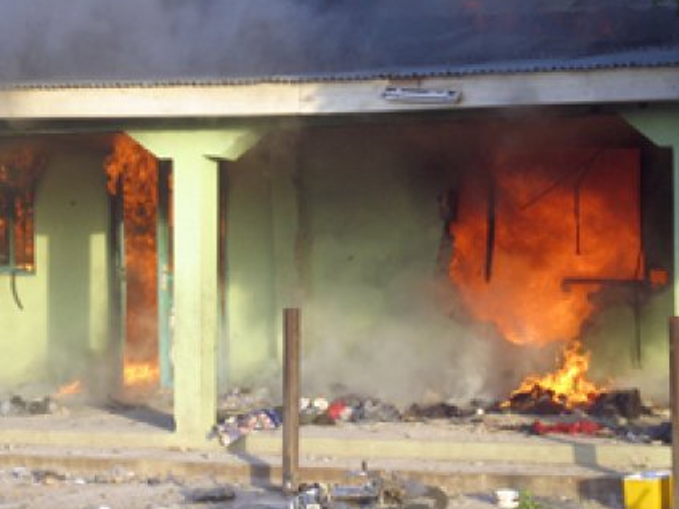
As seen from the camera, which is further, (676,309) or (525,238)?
(525,238)

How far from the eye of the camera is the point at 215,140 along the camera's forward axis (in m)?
13.4

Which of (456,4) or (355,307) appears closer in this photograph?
(456,4)

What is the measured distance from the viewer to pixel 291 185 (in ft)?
53.5

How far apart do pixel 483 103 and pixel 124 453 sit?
13.5 feet

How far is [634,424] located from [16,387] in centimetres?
677

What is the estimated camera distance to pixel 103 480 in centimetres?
1271

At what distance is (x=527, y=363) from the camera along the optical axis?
1571 centimetres

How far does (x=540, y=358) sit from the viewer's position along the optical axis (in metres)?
15.7

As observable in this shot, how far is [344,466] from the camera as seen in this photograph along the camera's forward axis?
12528 millimetres

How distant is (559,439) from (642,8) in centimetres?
349

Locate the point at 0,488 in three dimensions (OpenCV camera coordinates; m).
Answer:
(-2.58, 1.79, 12.35)

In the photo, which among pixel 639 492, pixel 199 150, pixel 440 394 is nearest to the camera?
pixel 639 492

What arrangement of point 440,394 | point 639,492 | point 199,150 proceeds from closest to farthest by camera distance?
point 639,492
point 199,150
point 440,394

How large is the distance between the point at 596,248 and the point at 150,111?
4.74m

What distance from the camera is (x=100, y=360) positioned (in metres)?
16.9

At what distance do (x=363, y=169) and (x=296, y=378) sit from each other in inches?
186

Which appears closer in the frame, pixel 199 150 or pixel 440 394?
pixel 199 150

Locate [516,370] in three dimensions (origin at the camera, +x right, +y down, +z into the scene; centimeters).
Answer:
(170, 111, 1572)

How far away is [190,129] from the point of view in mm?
13411

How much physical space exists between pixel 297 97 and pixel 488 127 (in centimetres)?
332

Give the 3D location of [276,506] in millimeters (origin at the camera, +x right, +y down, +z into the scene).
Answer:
(-445, 1793, 11570)

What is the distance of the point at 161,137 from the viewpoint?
531 inches
